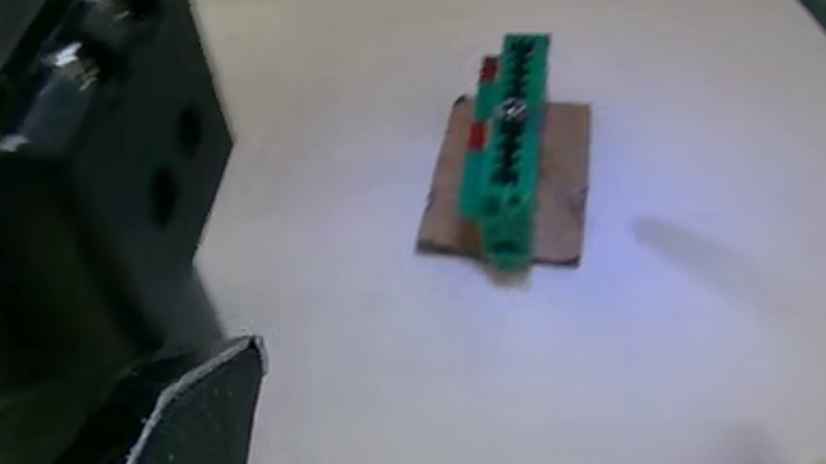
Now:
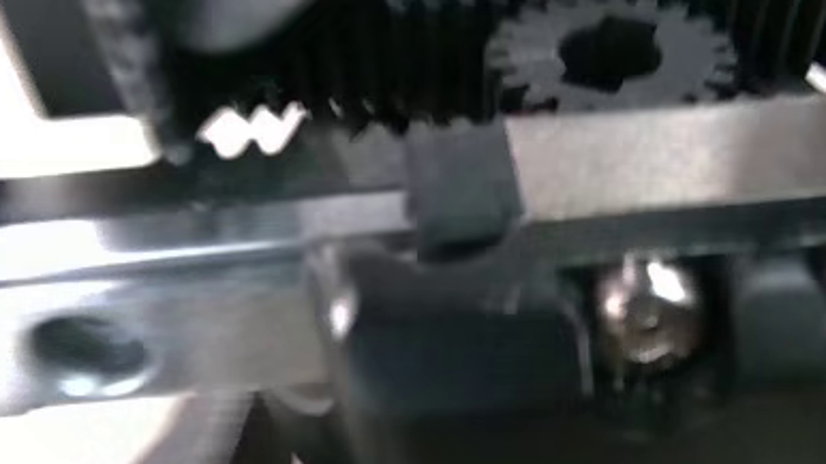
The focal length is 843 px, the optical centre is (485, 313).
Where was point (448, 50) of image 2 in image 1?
out of view
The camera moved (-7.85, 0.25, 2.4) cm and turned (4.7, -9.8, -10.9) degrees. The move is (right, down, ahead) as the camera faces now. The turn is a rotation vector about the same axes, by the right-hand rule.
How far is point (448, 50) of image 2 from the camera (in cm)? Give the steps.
Same point in image 1: out of view, so can't triangulate
Depth by eye ~ 6.4 cm
